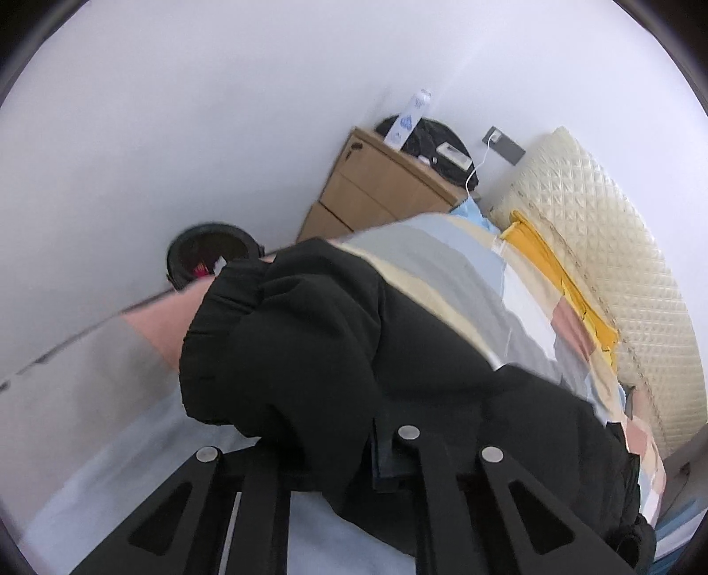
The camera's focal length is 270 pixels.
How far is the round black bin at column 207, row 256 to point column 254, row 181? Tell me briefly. Close to 22.9 centimeters.
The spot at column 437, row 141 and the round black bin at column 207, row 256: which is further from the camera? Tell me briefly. It would be the spot at column 437, row 141.
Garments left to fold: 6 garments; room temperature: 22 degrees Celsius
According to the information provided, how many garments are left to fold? There are 6 garments left to fold.
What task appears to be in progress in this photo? A gripper appears to be handling a piece of black clothing on a bed.
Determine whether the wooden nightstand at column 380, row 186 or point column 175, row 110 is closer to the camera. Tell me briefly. Point column 175, row 110 is nearer the lens.
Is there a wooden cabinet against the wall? Yes, there is.
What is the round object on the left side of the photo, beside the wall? It is a black bin.
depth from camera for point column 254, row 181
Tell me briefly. About 61.7 centimeters.
